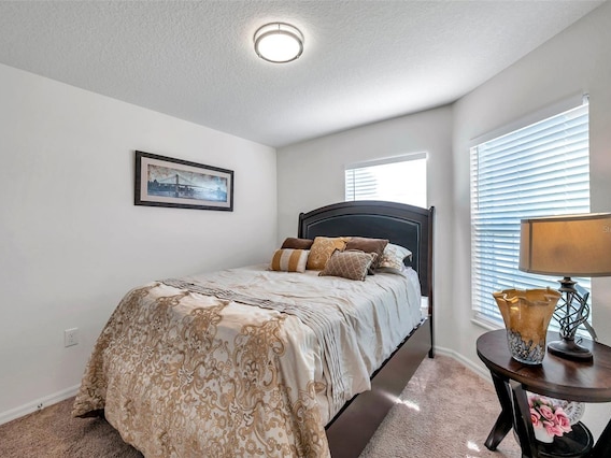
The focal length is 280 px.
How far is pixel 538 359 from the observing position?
1.25 metres

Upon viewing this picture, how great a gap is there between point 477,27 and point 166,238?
2.94m

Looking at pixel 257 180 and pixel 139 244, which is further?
pixel 257 180

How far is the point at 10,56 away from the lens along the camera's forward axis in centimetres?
178

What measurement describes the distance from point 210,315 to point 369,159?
8.33 ft

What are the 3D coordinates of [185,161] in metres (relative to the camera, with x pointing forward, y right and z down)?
(2.90, -1.27, -0.71)

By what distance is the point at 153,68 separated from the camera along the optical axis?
6.49ft

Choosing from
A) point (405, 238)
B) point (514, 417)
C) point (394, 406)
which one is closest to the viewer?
point (514, 417)

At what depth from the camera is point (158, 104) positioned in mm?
2557

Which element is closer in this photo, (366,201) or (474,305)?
(474,305)

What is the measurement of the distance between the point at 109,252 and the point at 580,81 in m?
3.51

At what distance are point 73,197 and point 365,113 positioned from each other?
2717mm

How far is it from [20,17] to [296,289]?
7.26 feet

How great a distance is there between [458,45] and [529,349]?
1.79 metres

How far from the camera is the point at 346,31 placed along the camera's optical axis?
1656mm

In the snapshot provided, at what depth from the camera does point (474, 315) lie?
246cm

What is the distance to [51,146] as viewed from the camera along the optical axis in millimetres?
2060

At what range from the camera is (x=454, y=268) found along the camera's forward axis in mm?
2707

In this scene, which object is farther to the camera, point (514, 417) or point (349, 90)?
point (349, 90)

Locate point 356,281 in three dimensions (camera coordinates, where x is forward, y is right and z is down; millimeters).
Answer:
(2227, 401, 413)

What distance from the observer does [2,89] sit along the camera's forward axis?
6.10 ft

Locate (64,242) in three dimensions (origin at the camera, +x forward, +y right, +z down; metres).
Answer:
(2.11, -1.88, 0.10)

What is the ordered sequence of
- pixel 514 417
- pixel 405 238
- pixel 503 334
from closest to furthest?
pixel 514 417, pixel 503 334, pixel 405 238
